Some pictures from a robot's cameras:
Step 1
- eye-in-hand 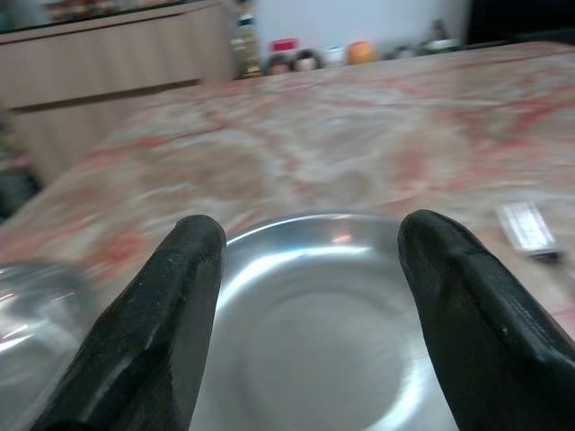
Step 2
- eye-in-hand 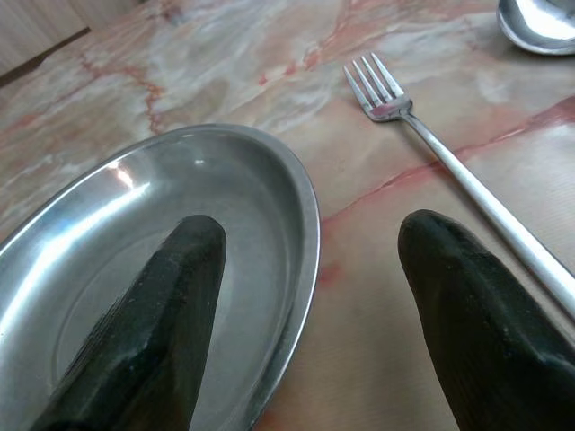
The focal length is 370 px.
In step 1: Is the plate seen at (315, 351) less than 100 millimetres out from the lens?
No.

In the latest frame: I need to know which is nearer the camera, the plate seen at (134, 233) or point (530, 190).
Point (530, 190).

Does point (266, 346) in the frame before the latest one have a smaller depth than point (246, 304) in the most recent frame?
No.

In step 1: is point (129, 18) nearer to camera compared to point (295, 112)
No.

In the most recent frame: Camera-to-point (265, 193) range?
About 171 millimetres.

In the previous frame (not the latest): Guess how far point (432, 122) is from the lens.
About 479 millimetres.

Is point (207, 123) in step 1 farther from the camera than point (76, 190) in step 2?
Yes.

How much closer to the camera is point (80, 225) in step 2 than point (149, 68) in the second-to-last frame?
707 millimetres.

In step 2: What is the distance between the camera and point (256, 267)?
About 160 millimetres.

